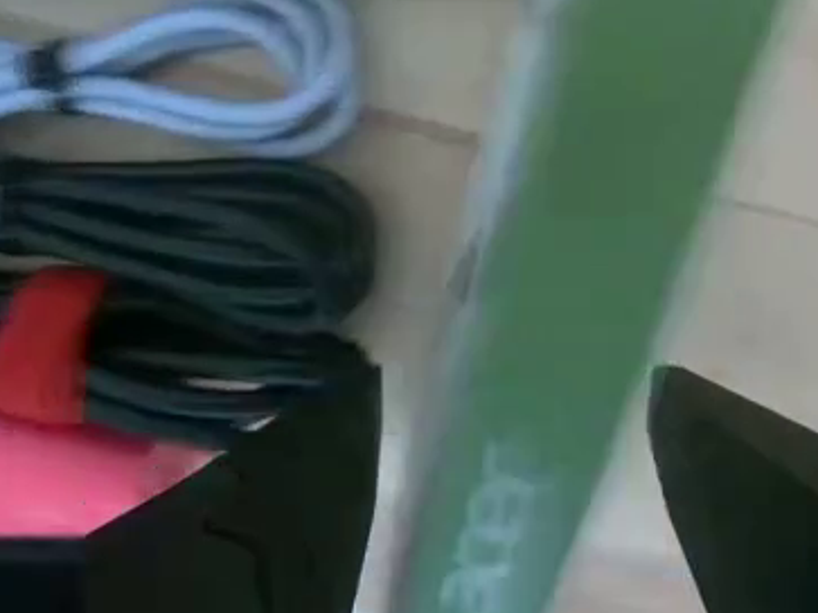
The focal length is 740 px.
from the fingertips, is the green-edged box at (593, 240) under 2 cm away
no

